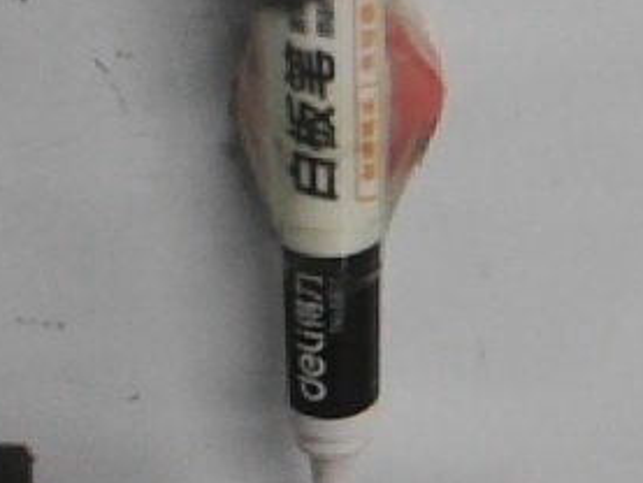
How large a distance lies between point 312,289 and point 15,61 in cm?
5.7

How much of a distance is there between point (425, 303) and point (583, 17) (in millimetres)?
55

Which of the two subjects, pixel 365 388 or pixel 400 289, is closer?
pixel 365 388

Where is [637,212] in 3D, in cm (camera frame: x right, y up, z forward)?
(5.3, 0.5, 18.8)

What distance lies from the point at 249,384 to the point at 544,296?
5.4cm

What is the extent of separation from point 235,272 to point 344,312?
0.04 meters

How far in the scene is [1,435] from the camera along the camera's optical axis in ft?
0.68

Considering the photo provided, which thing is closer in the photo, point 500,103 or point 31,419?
point 500,103

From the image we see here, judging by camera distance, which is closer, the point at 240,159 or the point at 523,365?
the point at 240,159

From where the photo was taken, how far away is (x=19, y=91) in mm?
174

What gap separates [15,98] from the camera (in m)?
0.17

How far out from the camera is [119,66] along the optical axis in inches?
6.78

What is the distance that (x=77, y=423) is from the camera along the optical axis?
206 millimetres

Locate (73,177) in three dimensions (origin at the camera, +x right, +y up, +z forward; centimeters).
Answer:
(-3.9, 1.0, 18.1)

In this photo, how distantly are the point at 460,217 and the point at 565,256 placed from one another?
20 mm

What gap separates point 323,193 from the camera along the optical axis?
149 millimetres

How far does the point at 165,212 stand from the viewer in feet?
0.60

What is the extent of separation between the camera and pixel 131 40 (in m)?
0.17

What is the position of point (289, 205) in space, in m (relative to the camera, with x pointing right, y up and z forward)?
(-0.004, 0.005, 0.152)

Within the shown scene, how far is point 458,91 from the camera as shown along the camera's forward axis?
17.6cm

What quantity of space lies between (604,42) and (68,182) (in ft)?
0.28
